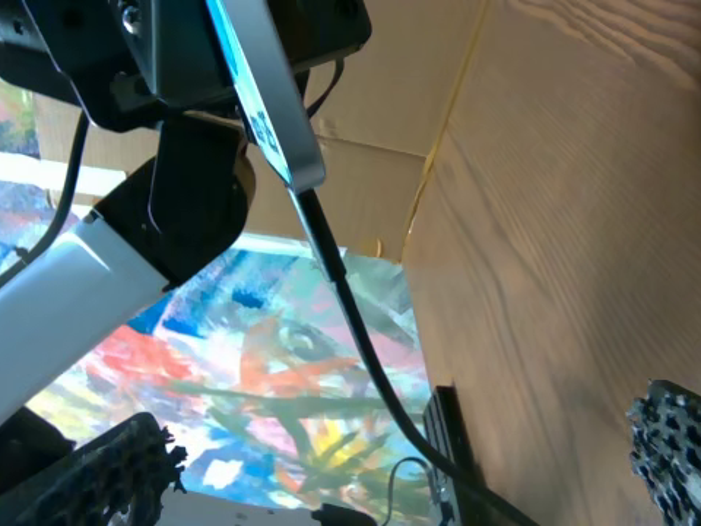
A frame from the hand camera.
Tell me how far into the scene the surface at (355, 211) sits, measured from the camera.
Answer: 83.8 cm.
Tell me how far into the scene the surface at (218, 406) sits, measured from the camera.
Answer: 113.6 cm.
Tell me how far into the scene the surface at (576, 196) sits, measured from the camera.
Answer: 37.1 cm.
Tell me how far into the scene the surface at (56, 151) sits, measured from the camera.
Answer: 75.3 cm.
Tell me how far into the scene the surface at (682, 434) sits, measured from the camera.
Answer: 7.3 cm.
Tell me how far into the scene the surface at (22, 453) sits, measured from the camera.
Answer: 32.5 cm.
